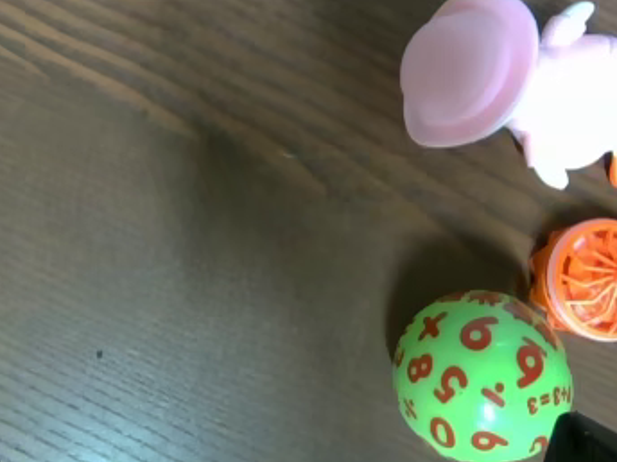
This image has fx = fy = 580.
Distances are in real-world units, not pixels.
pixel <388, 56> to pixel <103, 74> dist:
5 inches.
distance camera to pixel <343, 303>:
10 inches.
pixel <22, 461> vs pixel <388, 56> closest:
Pixel <22, 461>.
